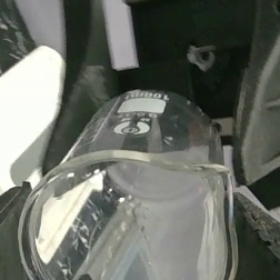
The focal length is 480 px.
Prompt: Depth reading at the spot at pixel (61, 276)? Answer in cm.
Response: 12.3

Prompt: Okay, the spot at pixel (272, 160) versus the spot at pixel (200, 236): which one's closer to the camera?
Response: spot at pixel (200, 236)

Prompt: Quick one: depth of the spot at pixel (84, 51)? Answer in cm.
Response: 24.0

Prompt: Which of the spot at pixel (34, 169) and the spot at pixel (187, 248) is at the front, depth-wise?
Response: spot at pixel (187, 248)

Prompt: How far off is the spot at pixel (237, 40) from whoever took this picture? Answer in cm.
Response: 23.3

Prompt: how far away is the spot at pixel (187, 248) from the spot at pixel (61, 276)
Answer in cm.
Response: 3.3

